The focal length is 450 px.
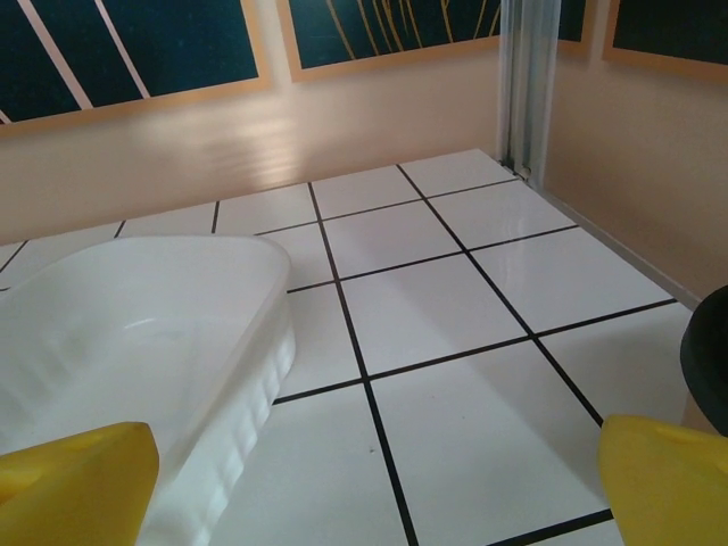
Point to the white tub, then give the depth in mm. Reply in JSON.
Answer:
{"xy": [137, 331], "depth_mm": 304}

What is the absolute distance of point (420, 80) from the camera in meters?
0.470

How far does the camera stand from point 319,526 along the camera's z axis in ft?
0.610

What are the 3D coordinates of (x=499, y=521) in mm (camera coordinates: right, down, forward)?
(54, 97, 178)

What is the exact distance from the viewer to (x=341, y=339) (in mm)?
279

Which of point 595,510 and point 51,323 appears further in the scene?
point 51,323

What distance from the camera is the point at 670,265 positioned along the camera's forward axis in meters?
0.353

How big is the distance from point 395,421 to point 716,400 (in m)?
0.141

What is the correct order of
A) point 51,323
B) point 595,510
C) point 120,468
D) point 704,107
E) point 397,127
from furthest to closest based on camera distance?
1. point 397,127
2. point 704,107
3. point 51,323
4. point 595,510
5. point 120,468

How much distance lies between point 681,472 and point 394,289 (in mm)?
247

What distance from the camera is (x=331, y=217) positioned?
41.5 cm

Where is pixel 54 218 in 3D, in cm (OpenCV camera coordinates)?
(-32.5, -6.2, 46.7)

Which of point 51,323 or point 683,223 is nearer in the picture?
point 51,323

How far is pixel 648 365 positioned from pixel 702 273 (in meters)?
0.143

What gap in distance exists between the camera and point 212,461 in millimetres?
183

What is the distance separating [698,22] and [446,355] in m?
0.279

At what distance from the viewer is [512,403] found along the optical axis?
0.734ft

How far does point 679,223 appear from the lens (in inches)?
13.28
